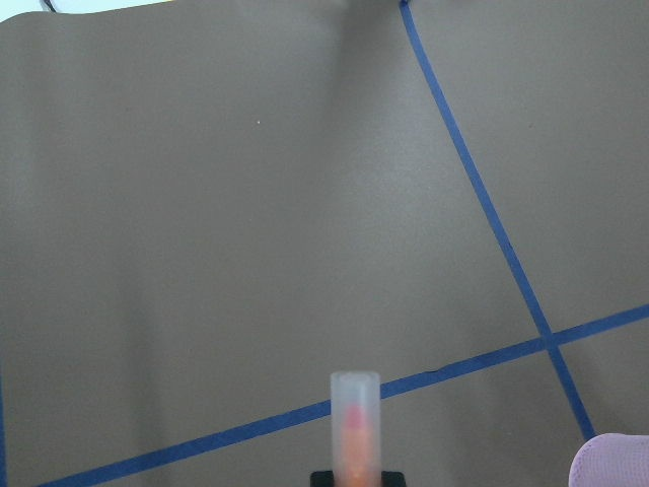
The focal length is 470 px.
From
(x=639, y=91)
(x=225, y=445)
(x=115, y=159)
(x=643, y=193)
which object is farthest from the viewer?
(x=639, y=91)

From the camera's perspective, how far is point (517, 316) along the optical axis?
1.226 feet

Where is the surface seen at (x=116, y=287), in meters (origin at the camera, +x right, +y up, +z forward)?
(-0.158, -0.032, 0.357)

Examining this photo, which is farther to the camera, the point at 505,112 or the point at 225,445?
the point at 505,112

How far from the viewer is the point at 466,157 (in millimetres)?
421

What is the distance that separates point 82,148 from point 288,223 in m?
0.185

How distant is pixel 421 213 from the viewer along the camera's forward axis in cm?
39.8

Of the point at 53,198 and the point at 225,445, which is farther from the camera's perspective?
the point at 53,198

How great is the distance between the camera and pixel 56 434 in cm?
31.9

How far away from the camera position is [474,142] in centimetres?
42.7

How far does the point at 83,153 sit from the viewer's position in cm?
39.3

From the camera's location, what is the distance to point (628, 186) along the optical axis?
0.424m

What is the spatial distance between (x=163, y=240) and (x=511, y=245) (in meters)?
0.285

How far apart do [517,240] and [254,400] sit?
0.249m

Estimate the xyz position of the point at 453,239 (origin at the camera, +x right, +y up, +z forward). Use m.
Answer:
(0.108, 0.005, 0.392)

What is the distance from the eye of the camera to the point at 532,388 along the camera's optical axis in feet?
1.165

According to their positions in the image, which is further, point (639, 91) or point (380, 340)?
point (639, 91)

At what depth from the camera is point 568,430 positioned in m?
0.346

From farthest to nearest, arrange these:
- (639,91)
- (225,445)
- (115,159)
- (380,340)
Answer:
(639,91), (115,159), (380,340), (225,445)

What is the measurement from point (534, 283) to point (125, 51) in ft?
1.361

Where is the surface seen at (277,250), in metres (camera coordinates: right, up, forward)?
(-0.038, -0.004, 0.377)

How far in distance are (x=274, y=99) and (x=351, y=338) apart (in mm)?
224

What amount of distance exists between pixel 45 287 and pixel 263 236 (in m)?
0.167
